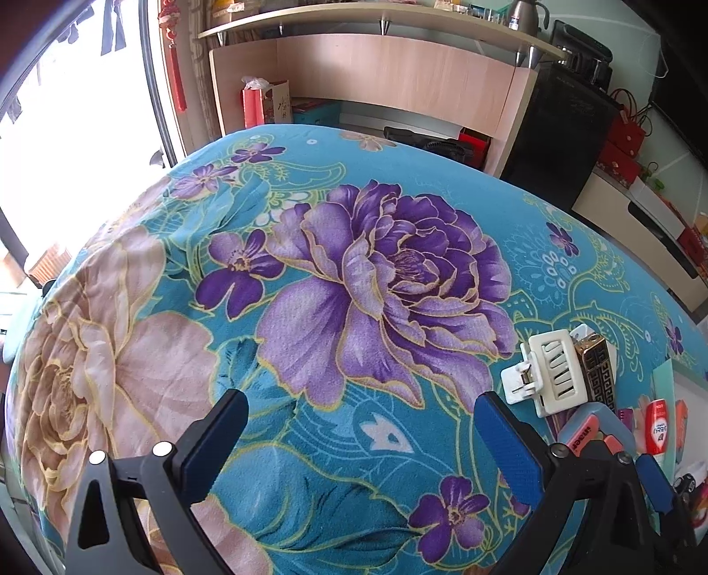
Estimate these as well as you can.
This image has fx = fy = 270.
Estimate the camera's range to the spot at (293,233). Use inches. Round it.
8
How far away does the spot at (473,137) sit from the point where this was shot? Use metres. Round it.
1.01
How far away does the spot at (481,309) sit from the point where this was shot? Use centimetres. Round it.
18
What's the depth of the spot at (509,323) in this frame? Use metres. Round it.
0.17
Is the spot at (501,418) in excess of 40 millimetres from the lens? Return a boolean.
true
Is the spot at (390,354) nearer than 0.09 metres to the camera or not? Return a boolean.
false
